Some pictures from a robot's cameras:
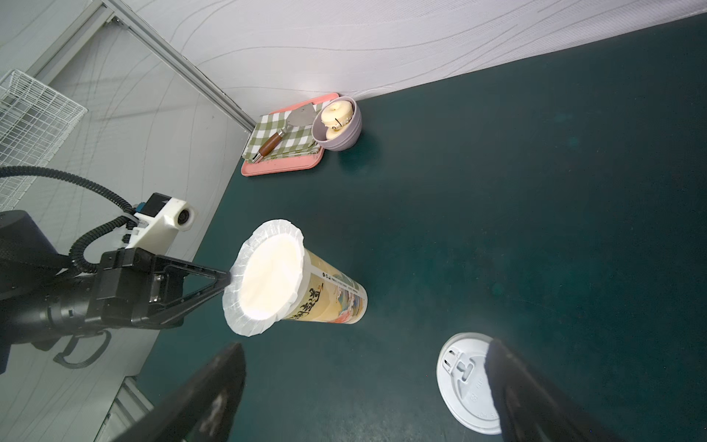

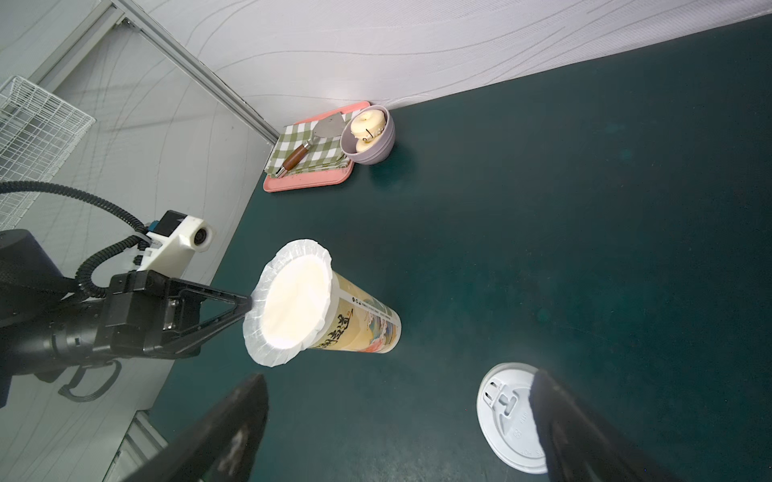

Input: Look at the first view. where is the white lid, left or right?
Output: left
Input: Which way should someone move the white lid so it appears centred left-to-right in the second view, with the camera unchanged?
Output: right
